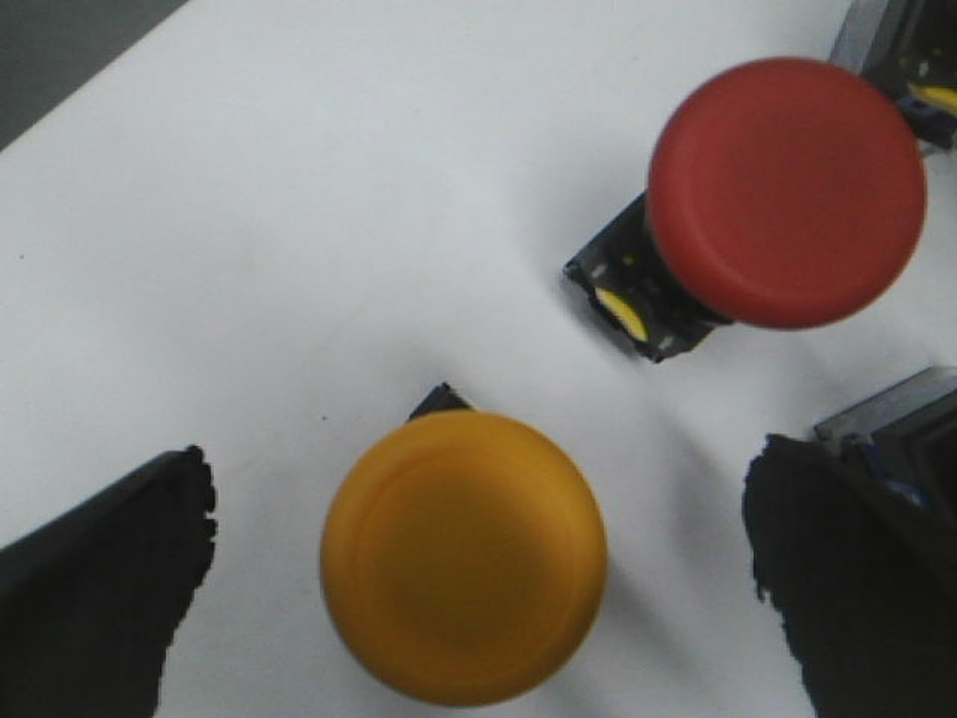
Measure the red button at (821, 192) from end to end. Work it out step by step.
Physical size ~ 3.7 cm
Edge pixels: (648, 192), (924, 192)
Size in pixels = 924 - 648 = 276 px
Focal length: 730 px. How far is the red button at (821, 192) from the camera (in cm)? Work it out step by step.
Distance from the camera = focal length * physical size / size in pixels = 730 * 3.7 / 276 = 9.8 cm
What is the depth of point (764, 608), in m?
0.169
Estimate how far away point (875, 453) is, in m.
0.150
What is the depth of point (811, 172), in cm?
10.1
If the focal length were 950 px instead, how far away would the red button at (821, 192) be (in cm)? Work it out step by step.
Distance from the camera = focal length * physical size / size in pixels = 950 * 3.7 / 276 = 12.7 cm
